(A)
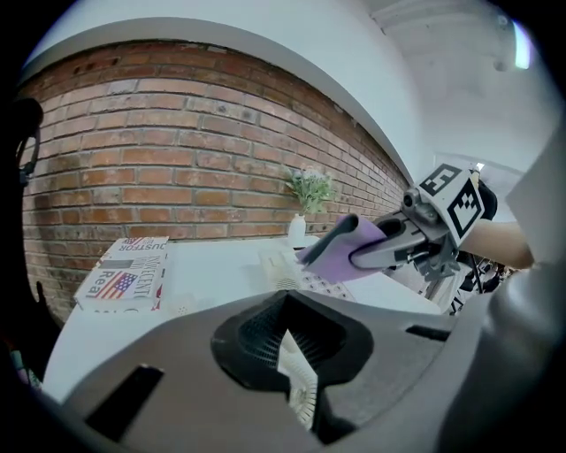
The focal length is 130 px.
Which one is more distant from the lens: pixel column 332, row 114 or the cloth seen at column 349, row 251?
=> pixel column 332, row 114
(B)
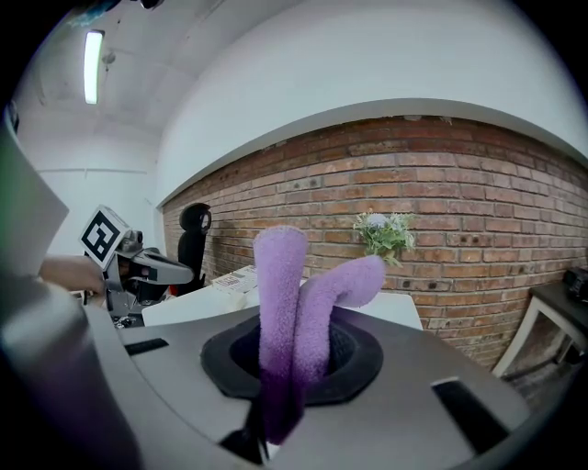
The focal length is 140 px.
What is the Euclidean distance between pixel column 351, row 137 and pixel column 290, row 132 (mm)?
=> 264
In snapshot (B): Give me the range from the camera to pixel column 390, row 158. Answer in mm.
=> 431
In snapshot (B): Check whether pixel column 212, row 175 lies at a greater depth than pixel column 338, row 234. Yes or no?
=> Yes.
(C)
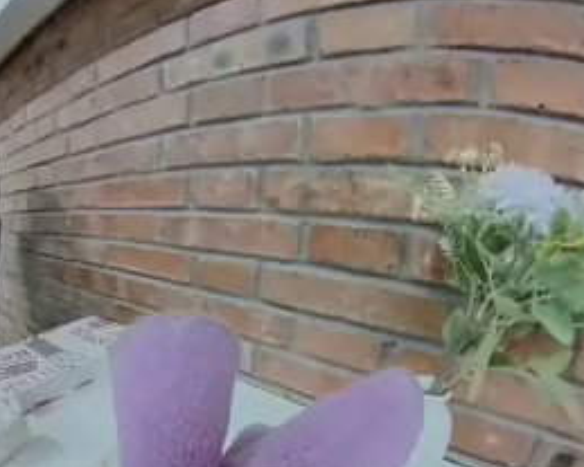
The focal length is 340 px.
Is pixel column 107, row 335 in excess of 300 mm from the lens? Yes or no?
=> Yes.
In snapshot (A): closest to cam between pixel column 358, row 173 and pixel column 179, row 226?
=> pixel column 179, row 226
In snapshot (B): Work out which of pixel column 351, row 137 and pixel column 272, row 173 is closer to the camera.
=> pixel column 351, row 137
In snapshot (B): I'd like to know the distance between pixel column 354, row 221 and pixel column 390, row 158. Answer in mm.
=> 285
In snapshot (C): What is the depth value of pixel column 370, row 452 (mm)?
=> 80
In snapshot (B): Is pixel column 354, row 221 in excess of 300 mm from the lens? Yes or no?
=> Yes.
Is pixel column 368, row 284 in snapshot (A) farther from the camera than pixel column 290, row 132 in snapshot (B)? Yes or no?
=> No.
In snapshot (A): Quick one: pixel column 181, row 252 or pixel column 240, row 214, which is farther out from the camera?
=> pixel column 240, row 214
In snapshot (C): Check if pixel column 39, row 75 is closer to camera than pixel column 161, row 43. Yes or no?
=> No.
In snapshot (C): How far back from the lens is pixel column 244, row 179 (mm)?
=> 454
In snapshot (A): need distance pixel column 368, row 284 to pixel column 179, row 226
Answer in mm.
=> 615
